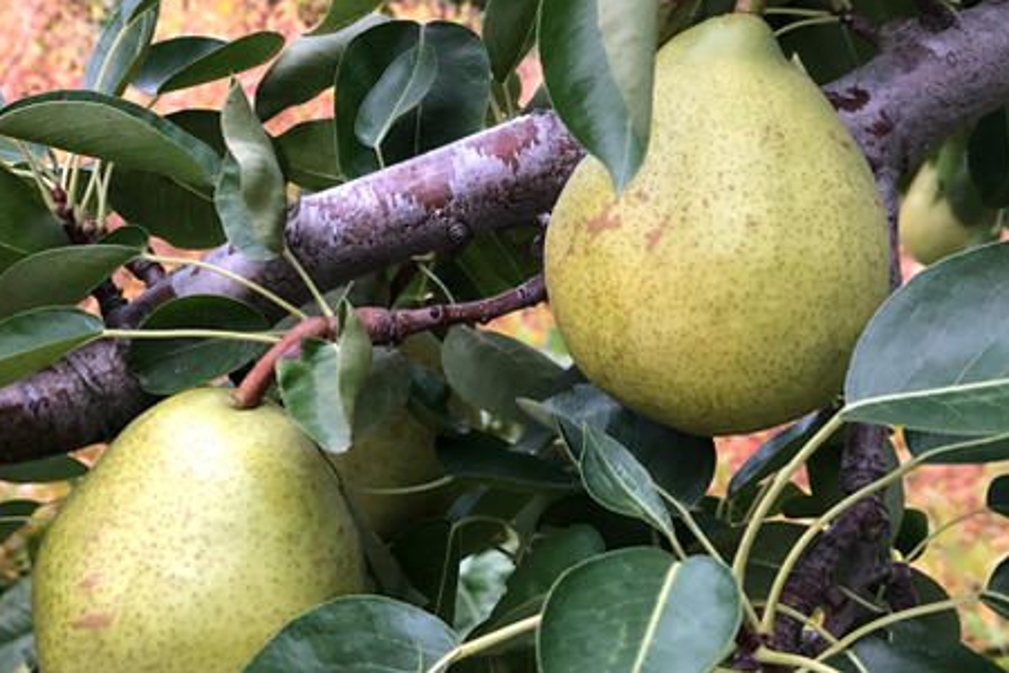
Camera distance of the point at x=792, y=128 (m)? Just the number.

0.613

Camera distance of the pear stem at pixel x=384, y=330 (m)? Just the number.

0.658

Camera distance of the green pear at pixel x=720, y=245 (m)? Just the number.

0.591

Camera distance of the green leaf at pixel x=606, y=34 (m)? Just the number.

0.550

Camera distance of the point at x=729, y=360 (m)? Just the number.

0.590

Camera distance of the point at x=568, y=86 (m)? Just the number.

0.569

